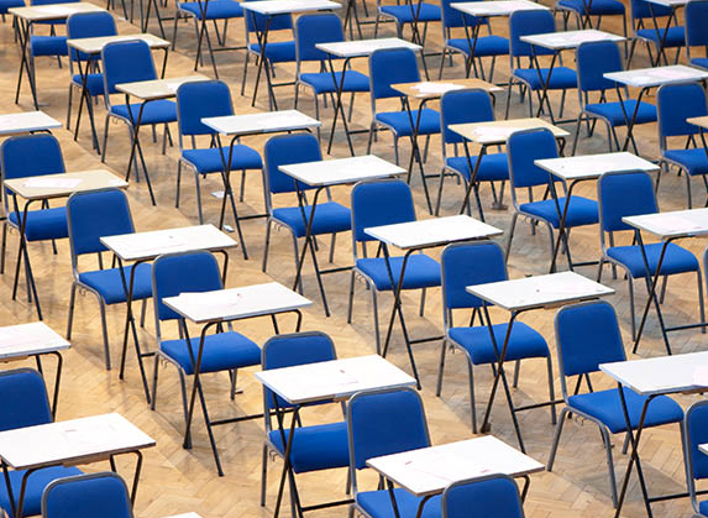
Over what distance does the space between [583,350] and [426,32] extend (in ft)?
27.2

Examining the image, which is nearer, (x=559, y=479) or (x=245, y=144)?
(x=559, y=479)

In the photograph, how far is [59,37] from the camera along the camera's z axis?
1379 cm

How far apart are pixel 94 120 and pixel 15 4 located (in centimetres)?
184

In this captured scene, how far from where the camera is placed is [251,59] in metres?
15.5

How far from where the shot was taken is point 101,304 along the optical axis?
9.68m

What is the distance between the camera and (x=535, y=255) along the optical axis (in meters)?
11.3

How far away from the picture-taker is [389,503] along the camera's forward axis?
7.43m

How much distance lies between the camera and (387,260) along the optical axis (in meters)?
9.77

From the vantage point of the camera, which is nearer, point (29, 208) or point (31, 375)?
point (31, 375)

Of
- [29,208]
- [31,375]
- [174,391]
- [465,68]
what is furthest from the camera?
[465,68]

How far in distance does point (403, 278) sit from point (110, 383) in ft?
5.60

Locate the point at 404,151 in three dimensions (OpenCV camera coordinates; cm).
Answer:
(38, -81, 1333)

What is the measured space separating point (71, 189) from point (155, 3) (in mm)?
6752

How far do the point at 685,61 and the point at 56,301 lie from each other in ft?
22.6

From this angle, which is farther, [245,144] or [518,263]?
[245,144]

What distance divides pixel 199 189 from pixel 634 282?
10.0 ft

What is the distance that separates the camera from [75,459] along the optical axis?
23.8 ft

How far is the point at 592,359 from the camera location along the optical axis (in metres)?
8.60

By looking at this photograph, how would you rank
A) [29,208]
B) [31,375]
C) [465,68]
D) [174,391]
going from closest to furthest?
[31,375] < [174,391] < [29,208] < [465,68]

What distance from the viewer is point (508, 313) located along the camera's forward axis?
33.0 ft

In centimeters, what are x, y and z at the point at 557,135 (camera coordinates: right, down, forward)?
(129, -78, 1127)

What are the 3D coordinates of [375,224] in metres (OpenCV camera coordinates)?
(0.12, -0.20, 10.12)
